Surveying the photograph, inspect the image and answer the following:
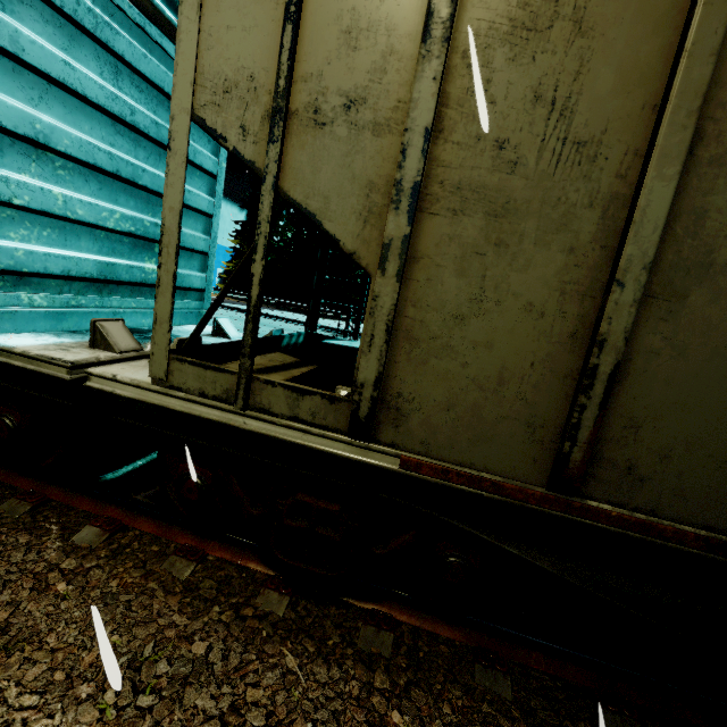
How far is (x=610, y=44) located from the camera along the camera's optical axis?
1.69 m

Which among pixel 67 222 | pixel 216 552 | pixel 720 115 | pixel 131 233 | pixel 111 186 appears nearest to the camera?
pixel 720 115

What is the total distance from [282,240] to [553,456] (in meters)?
41.8

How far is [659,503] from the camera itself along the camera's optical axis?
1915mm

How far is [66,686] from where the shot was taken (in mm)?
2023

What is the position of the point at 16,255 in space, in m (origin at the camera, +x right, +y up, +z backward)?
(-2.85, 0.89, -2.99)

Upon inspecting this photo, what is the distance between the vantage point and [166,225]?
229cm

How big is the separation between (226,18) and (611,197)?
2305mm

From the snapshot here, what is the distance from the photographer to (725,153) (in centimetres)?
166

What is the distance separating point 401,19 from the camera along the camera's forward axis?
1.87 metres

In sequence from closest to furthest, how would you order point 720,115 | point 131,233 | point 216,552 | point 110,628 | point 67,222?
point 720,115 → point 110,628 → point 216,552 → point 67,222 → point 131,233

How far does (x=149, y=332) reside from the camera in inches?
166

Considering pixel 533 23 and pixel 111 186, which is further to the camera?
pixel 111 186

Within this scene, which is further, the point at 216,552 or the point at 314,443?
the point at 216,552

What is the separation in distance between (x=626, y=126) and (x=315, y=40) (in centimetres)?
165

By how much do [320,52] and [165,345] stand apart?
196 cm

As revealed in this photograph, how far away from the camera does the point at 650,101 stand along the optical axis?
1.69 m

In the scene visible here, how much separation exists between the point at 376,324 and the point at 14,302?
318 cm

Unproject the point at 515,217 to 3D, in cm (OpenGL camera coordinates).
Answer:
(78, 75, -188)

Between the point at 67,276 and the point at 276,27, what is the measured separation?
114 inches

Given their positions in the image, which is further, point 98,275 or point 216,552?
point 98,275

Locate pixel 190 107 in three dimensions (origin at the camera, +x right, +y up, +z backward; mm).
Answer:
(-1028, 1519, -2156)

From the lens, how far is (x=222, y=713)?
2016mm
